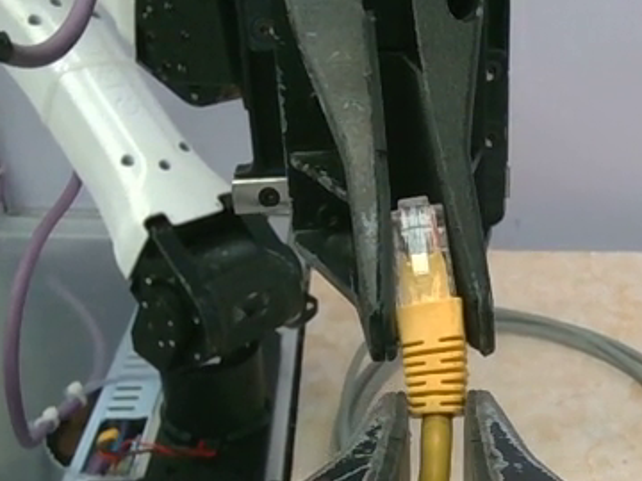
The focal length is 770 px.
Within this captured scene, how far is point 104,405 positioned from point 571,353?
34.3cm

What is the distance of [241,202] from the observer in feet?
0.74

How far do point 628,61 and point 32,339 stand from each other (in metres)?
0.56

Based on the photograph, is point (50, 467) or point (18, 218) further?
point (18, 218)

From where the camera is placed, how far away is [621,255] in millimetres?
714

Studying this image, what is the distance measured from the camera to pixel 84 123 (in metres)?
0.46

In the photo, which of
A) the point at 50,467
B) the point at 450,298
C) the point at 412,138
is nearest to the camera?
the point at 450,298

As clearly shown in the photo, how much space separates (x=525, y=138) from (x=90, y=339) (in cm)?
42.8

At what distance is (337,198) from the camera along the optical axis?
0.657ft

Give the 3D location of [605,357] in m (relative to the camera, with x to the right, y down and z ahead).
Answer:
(0.222, 0.091, 0.572)

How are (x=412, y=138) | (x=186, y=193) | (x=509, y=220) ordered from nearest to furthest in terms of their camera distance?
(x=412, y=138)
(x=186, y=193)
(x=509, y=220)

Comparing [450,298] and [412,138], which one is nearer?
[450,298]

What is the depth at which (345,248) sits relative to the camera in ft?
0.65

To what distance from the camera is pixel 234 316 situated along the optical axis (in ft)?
1.40

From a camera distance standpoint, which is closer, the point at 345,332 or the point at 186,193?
the point at 186,193

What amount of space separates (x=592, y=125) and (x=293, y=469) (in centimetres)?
45.2

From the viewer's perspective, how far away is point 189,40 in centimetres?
32.5

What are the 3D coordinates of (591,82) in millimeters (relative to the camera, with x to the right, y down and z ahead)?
(255, -150, 708)

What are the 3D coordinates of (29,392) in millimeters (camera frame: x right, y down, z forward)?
(-194, 105, 558)

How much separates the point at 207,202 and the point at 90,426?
185 millimetres

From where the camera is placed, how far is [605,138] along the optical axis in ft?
2.40

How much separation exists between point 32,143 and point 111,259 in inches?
5.59

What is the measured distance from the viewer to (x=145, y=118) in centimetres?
46.6
